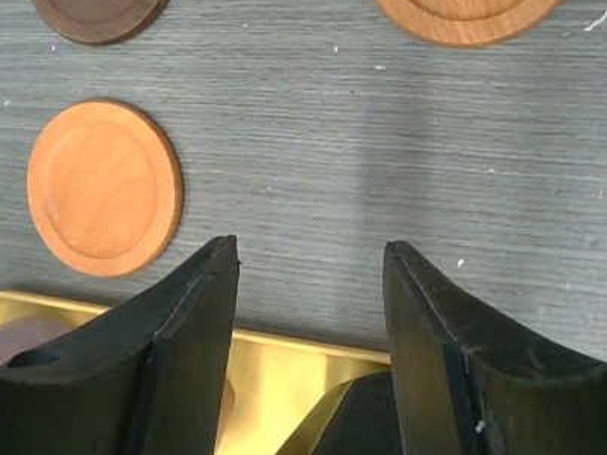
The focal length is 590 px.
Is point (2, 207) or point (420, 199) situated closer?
point (420, 199)

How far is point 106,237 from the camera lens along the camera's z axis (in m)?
0.301

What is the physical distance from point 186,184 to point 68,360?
8.75 inches

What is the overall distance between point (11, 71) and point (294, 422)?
234 mm

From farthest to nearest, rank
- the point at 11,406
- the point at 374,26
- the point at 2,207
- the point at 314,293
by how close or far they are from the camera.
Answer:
the point at 2,207 > the point at 314,293 > the point at 374,26 > the point at 11,406

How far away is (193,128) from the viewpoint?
0.931 feet

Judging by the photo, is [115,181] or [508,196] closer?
[508,196]

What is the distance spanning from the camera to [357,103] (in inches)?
10.12

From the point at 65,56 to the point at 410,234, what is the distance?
0.646 feet

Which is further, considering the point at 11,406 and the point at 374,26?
the point at 374,26

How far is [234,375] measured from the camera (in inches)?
11.58

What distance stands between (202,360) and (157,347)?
0.085ft

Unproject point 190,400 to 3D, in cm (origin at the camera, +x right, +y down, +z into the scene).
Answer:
(-1.8, 2.8, 9.9)

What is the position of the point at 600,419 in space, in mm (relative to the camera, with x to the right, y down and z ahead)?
(21, 14, 43)

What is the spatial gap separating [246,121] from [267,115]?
0.43 inches

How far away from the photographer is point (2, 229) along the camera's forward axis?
12.99 inches

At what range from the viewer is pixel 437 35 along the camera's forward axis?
235 mm

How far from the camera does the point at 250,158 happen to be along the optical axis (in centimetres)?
27.7

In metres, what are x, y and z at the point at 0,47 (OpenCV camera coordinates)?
(-0.162, -0.097, 0.313)

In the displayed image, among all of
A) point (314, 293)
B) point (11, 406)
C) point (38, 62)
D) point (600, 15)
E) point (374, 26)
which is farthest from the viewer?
point (38, 62)

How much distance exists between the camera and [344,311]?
274 millimetres

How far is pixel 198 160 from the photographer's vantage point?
286mm

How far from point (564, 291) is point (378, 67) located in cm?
12.2
